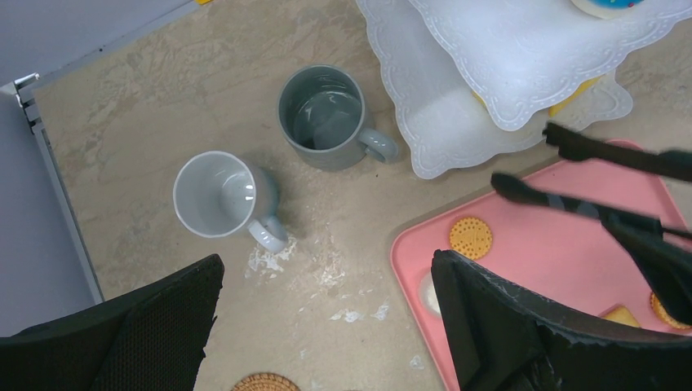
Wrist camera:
TCP to the grey mug at (325, 117) along tool axis ... 27.5 cm
the pink rectangular tray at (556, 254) forward distance from tips along the gripper's axis ... 13.6 cm
end effector to the white mug at (224, 189) axial ... 21.7 cm
left or right from the gripper to the grey mug at (325, 117) ... left
the white mug at (224, 189) sideways correction ... left: 14.7 cm
